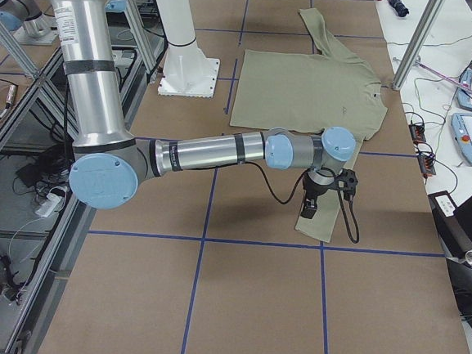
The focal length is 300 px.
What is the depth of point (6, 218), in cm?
183.8
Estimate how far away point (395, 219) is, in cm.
106.4
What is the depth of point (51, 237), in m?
1.75
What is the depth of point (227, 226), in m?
1.05
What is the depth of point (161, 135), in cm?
127.7
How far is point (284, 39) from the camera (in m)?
1.68
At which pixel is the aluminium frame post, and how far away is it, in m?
(397, 79), 1.381 m
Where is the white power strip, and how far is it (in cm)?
(45, 209), 184.1 cm
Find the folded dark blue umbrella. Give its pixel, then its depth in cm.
(401, 9), 197.0 cm
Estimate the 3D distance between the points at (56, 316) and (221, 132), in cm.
82.2
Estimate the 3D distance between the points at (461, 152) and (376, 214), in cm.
58.1
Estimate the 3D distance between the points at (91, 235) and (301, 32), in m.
1.44
